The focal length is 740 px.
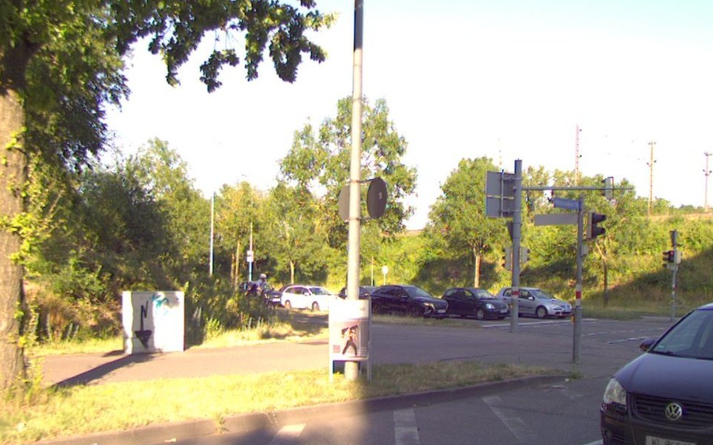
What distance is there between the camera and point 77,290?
17162 mm

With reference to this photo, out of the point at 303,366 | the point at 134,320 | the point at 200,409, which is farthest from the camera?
the point at 134,320

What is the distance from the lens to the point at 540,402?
993 cm

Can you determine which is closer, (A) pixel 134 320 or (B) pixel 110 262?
(A) pixel 134 320

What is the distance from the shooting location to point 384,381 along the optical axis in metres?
10.5

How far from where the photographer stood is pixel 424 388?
1020 centimetres

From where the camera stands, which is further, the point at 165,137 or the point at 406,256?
the point at 406,256

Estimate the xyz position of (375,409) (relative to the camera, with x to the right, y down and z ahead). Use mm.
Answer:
(234, 2253, 9165)

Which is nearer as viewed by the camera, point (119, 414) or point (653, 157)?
point (119, 414)

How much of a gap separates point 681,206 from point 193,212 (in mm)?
36920

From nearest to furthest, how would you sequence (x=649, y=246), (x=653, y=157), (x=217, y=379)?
(x=217, y=379), (x=649, y=246), (x=653, y=157)

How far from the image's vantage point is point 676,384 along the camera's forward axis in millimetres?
6175

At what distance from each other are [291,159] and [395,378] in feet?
76.6

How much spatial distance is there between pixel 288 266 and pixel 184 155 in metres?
25.6

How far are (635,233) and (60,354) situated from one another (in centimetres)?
4141

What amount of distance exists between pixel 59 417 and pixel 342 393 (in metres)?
3.80

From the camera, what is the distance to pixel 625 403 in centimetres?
640

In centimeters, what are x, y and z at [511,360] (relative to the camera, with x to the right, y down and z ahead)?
(293, 253, 1413)

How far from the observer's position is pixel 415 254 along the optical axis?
251 feet

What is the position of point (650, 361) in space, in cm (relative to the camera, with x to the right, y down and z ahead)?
(260, 119, 668)

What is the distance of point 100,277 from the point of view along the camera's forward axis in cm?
1823

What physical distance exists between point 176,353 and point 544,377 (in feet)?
21.3

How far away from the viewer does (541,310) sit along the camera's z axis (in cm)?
3649
